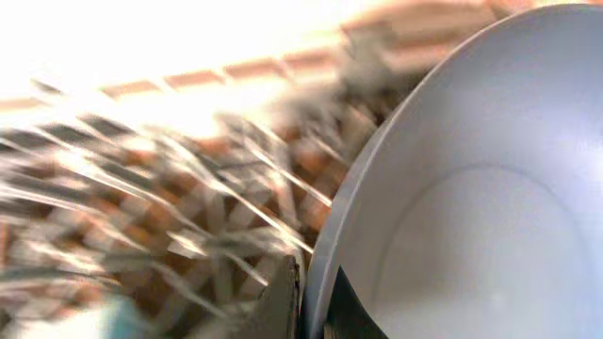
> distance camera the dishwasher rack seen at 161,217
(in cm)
About 24.4cm from the camera.
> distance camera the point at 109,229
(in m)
Depth: 0.241m.
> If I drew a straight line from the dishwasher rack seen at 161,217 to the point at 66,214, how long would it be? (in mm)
Close to 77mm.
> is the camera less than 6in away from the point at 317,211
no
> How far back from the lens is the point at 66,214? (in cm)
Around 24.4cm.
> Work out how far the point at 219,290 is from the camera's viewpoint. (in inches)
Its depth is about 8.9in.
